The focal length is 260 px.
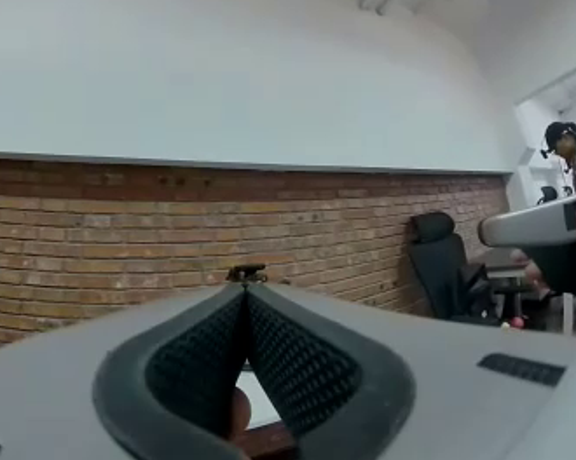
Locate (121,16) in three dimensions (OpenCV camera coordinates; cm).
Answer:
(-77.0, -96.5, 80.7)

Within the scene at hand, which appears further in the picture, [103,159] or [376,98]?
[376,98]

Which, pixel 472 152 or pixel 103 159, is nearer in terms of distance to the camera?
pixel 103 159

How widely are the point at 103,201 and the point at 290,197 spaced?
83.4 centimetres

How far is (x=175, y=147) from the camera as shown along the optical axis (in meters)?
0.912

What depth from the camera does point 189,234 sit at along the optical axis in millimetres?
1054

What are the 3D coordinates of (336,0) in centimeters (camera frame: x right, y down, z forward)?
(43.1, -165.7, 149.4)

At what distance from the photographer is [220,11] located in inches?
41.34

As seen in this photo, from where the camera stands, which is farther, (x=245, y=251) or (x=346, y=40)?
(x=346, y=40)

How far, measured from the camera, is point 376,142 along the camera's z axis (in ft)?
4.601

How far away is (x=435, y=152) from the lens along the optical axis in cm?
167.7

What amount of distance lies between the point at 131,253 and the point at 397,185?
1.513 metres

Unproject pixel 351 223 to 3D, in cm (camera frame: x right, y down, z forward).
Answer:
(33.8, -2.6, 143.6)

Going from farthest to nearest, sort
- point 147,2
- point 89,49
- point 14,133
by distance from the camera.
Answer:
point 147,2 → point 89,49 → point 14,133

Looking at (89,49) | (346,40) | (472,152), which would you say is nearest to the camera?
(89,49)

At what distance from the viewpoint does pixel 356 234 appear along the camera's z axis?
1444 mm

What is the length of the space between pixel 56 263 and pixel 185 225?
0.536 m

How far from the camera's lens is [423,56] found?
1.889 meters

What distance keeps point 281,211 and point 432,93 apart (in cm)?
161.6

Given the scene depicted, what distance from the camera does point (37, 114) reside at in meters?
0.660

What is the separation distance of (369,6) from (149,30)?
1.789 meters

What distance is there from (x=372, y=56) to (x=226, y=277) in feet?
5.479

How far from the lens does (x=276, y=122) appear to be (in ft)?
3.690
